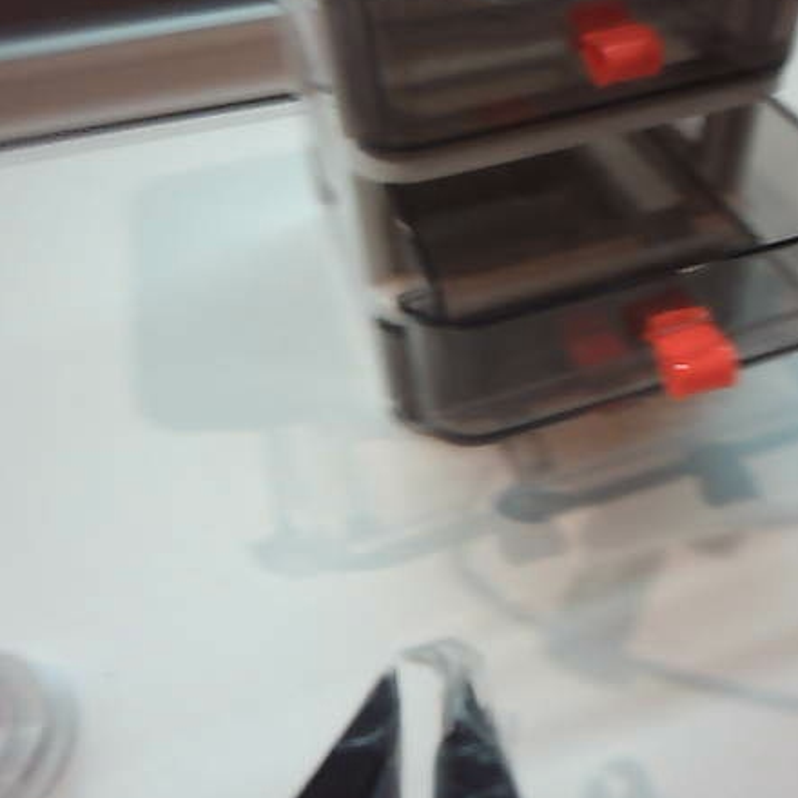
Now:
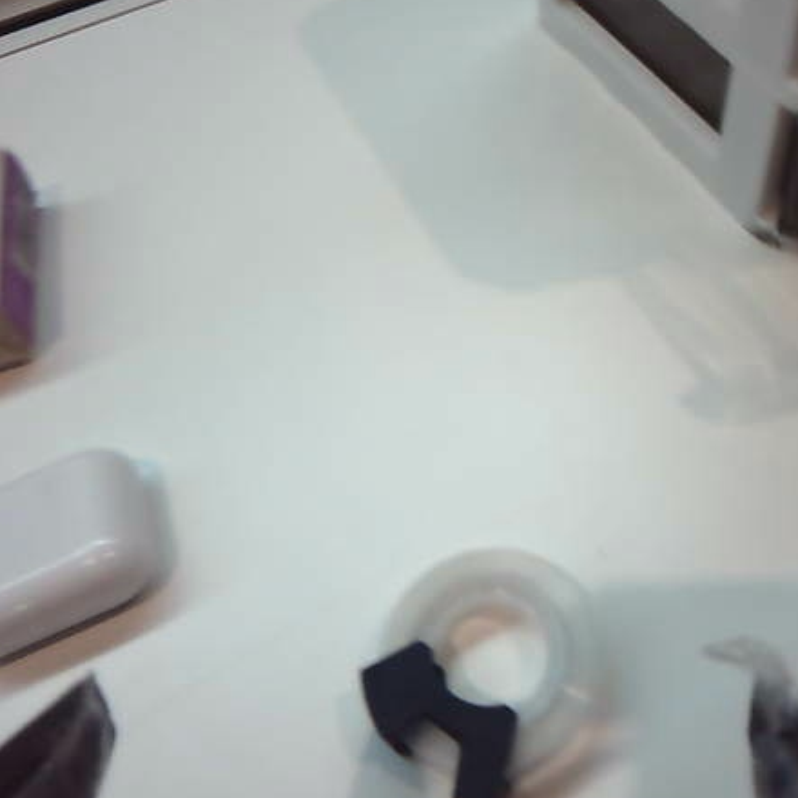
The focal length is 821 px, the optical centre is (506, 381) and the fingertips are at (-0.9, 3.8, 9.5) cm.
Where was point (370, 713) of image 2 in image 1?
out of view
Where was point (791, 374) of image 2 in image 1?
[356, 536]
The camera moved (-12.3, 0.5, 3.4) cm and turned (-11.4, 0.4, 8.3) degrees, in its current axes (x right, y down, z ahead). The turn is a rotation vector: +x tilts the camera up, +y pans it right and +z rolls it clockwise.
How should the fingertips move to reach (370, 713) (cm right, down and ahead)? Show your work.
Same point in image 1: out of view, so can't triangulate
Depth by eye ≈ 17.3 cm
Right of the camera = (x − centre x) × depth ÷ focal length = (370 − 506) × 17.3 ÷ 821 = -2.9 cm
Down from the camera = (y − centre y) × depth ÷ focal length = (713 − 381) × 17.3 ÷ 821 = 7.0 cm
Offset = (right, down, depth) − fingertips = (-2.9, 7.0, 17.3) − (-0.9, 3.8, 9.5) = (-2.0, 3.2, 7.8) cm
Would closing now pinch that exact spot? no
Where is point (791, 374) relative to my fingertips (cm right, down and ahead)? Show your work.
Same point in image 1: (356, 536)
Lens distortion: small
Corrected for the turn = (356, 536) rotated by (11.4, -0.4, -8.3) degrees = (365, 391)
Shift in x = 365 − 791 = -426 px
Pixels from centre = 365 − 506 = -141 px
Depth = (focal length × move right − pixels from centre × move ahead) ÷ shift = (821 × (-12.3) − (-141) × 3.4) ÷ (-426) = (-10098.3 − (-479.4)) ÷ (-426) = -9618.9 ÷ (-426) = 22.6 cm
Right of the camera = (x − centre x) × depth ÷ focal length = (791 − 506) × 22.6 ÷ 821 = 7.8 cm
Down from the camera = (y − centre y) × depth ÷ focal length = (374 − 381) × 22.6 ÷ 821 = -0.2 cm
Offset = (right, down, depth) − fingertips = (7.8, -0.2, 22.6) − (-0.9, 3.8, 9.5) = (8.7, -4.0, 13.1) cm
Would closing now pinch that exact spot? no
